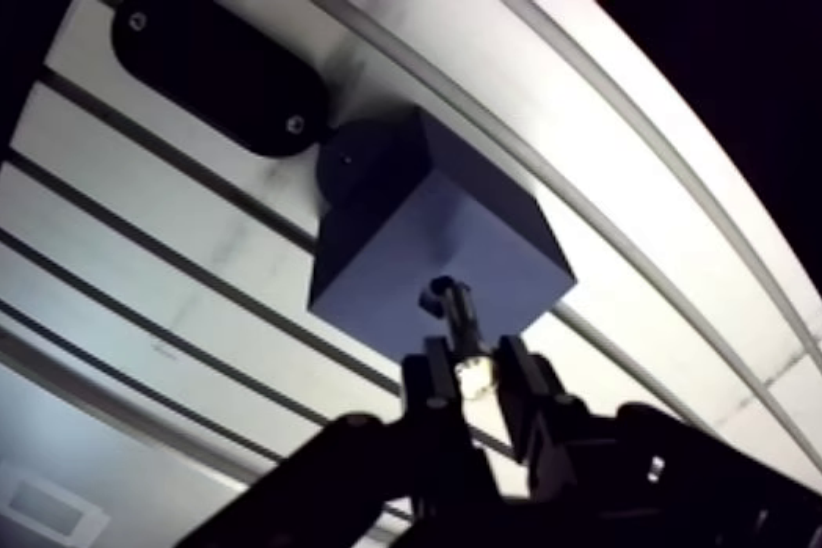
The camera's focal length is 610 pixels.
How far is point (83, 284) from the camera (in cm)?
31.3
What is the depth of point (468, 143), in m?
0.260
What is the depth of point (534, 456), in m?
0.139
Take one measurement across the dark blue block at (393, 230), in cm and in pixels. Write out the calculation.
Physical size ≈ 11.0 cm
Edges: (318, 172), (521, 330)
Apparent size = √((521 − 318)² + (330 − 172)²) = 257 px
